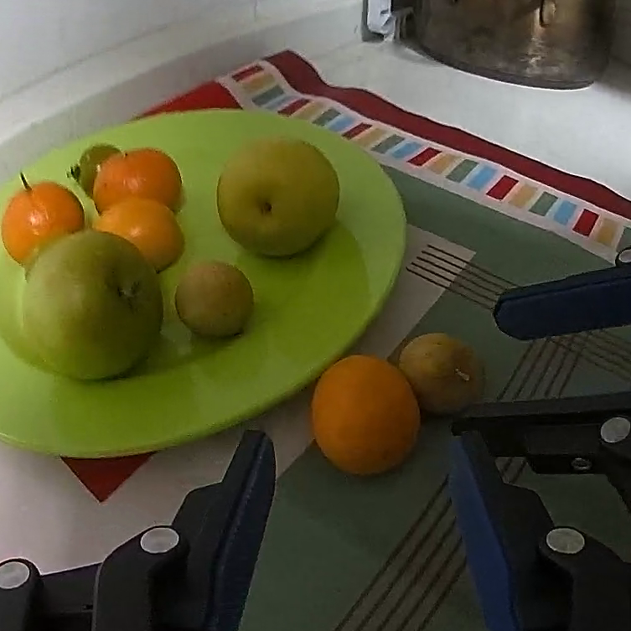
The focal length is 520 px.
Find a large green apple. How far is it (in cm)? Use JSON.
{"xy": [276, 188], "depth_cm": 18.5}
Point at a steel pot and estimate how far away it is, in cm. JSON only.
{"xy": [518, 18], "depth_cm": 34.8}
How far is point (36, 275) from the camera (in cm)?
13.8
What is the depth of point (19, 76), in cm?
22.6
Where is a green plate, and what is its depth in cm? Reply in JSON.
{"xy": [192, 388], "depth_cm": 15.6}
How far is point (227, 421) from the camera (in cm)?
14.3
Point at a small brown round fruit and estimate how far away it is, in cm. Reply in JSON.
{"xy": [439, 365], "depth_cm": 15.4}
